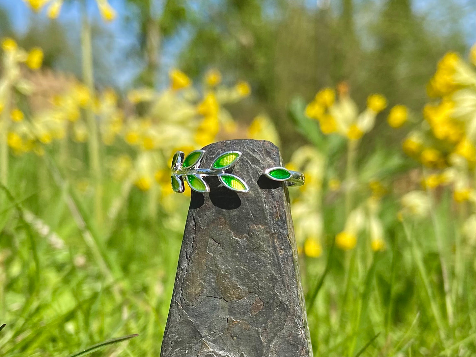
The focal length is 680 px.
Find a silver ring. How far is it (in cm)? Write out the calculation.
Pixel: (200, 173)
Edge pixels: (172, 170), (245, 182)
Span in pixels = √((245 − 172)² + (182 − 170)²) = 74 px
Physical span ≈ 1.2 cm
Distance from the camera = focal length × physical span / span in pixels = 680 × 1.2 / 74 = 11.0 cm
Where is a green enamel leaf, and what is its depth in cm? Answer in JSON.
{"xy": [234, 182], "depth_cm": 10.6}
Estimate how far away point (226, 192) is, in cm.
10.8
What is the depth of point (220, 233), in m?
0.108
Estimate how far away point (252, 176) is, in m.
0.109
